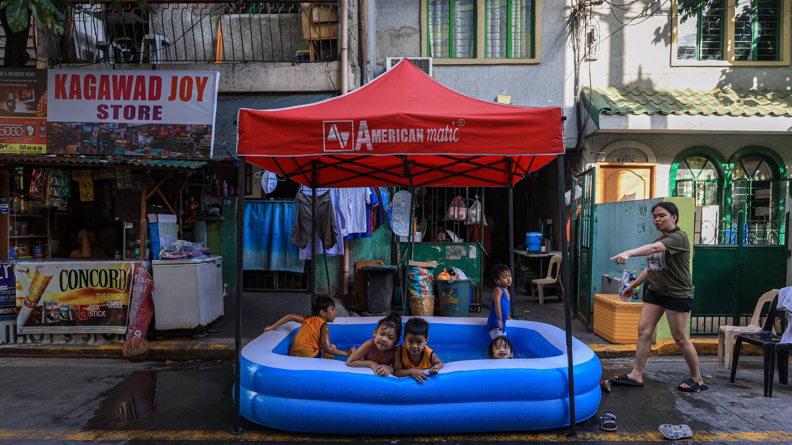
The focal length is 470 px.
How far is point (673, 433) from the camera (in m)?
4.01
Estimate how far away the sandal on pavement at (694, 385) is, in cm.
513.7
